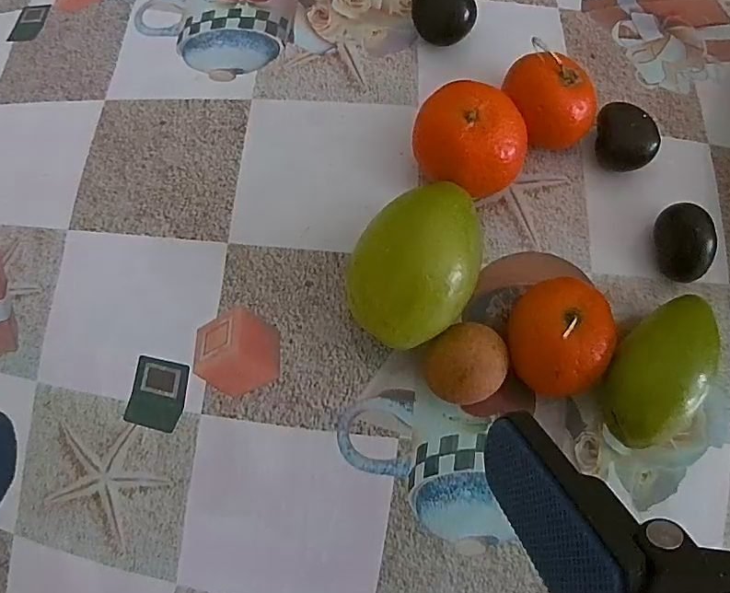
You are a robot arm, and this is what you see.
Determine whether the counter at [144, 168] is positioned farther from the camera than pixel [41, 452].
Yep
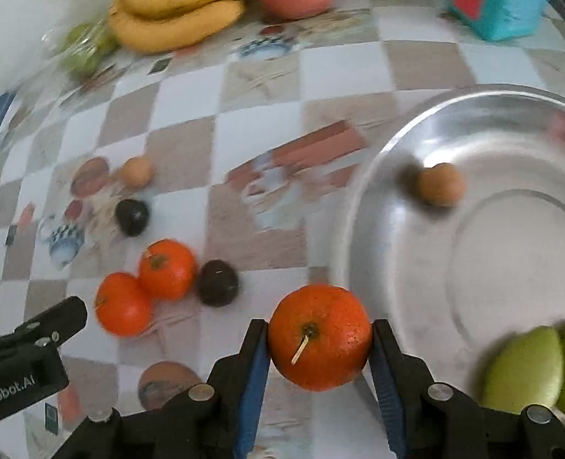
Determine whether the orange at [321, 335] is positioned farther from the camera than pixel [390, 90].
Nope
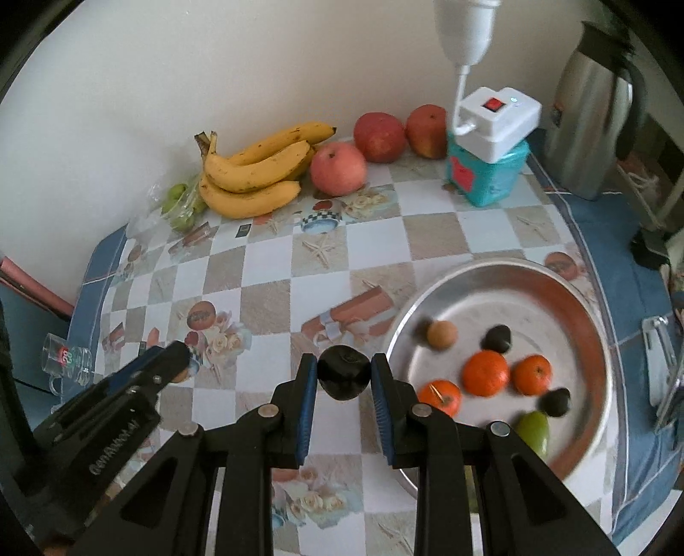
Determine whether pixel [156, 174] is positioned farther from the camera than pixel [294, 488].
Yep
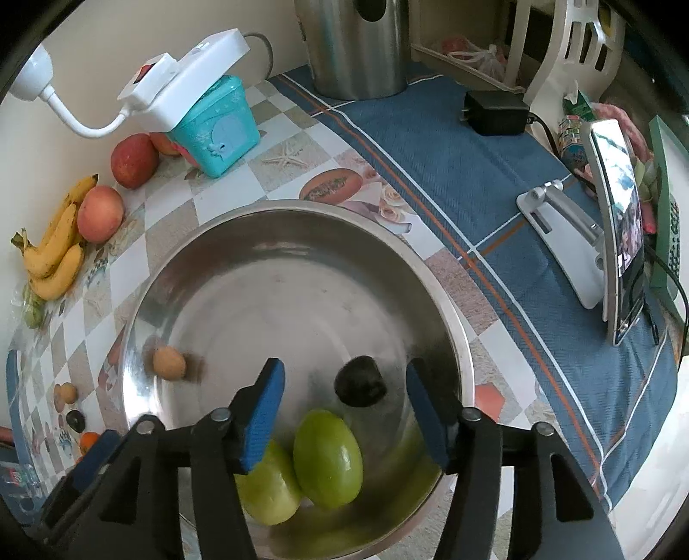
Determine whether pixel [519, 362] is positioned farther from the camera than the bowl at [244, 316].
Nope
